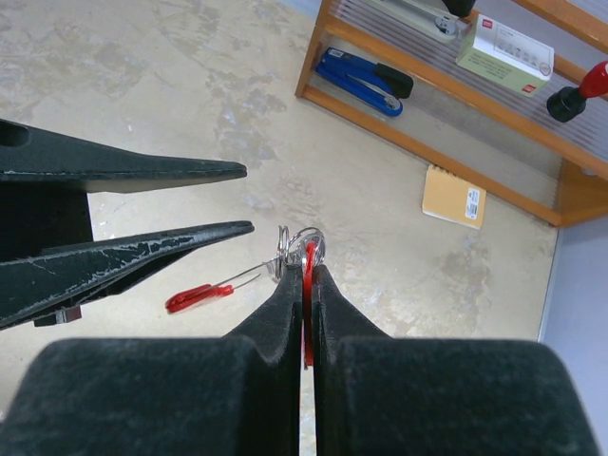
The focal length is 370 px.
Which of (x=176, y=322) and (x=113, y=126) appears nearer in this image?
(x=176, y=322)

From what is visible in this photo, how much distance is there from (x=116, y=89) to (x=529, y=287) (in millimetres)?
697

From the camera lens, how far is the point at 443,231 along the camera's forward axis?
58.3 cm

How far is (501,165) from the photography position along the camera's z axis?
639 mm

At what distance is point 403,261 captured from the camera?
55.6 centimetres

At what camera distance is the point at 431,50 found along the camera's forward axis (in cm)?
47.5

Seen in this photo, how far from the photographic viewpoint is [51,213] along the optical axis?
0.501 ft

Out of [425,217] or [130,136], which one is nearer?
[130,136]

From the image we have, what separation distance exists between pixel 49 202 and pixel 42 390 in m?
0.150

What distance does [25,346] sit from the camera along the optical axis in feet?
1.403

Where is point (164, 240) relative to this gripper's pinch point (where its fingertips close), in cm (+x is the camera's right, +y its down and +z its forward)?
(-5.2, -1.3, -1.3)

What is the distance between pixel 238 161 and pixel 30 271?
443 millimetres

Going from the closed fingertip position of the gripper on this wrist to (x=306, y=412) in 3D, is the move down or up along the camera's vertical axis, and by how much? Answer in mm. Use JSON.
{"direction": "down", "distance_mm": 35}

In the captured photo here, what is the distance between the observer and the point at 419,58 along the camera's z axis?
1.534ft

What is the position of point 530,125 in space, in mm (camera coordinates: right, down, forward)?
(283, -138, 474)

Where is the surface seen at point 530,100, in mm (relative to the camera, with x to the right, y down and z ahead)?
(292, -176, 489)

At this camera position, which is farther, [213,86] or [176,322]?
[213,86]

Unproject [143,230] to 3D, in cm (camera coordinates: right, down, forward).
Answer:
(-21.9, -0.3, 48.8)

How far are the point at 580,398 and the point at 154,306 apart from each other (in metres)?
0.590

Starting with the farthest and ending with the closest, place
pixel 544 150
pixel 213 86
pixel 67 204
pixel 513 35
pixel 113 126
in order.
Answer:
pixel 544 150, pixel 213 86, pixel 113 126, pixel 513 35, pixel 67 204

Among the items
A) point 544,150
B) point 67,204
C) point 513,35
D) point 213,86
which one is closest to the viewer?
point 67,204

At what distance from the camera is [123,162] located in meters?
0.133

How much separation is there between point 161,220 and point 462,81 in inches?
17.02

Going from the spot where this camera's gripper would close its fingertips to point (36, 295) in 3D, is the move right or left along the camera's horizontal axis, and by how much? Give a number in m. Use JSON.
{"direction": "left", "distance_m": 0.082}

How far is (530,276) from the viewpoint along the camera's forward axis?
598 millimetres

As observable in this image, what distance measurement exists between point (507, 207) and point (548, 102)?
0.187m

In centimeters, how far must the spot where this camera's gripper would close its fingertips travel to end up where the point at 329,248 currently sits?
38.9
